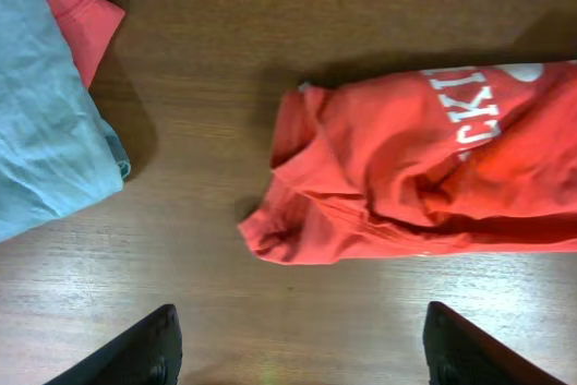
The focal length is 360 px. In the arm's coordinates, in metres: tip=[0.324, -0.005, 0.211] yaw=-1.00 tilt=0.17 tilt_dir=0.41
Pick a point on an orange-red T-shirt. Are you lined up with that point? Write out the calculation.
Orange-red T-shirt: at (463, 158)
Spot straight below the gripper: (298, 173)
Offset right in the picture ≈ 0.134 m
Offset up in the picture ≈ 0.008 m
Picture right, in the arm's axes = (cos(yaw), sin(yaw)) = (cos(-1.00), sin(-1.00)) = (0.540, -0.841)
Picture up, in the arm's axes = (-sin(yaw), cos(yaw)) = (0.841, 0.540)
Move = offset right * picture right + offset up * picture up = 0.134 * (0.540, -0.841) + 0.008 * (0.841, 0.540) = (0.079, -0.108) m
Target = tip + move = (0.324, -0.005) + (0.079, -0.108) = (0.403, -0.113) m
Length of the move = sqrt(0.079^2 + (-0.108)^2) = 0.134 m
Lined up (within 0.02 m)? 0.134 >= 0.02, so no
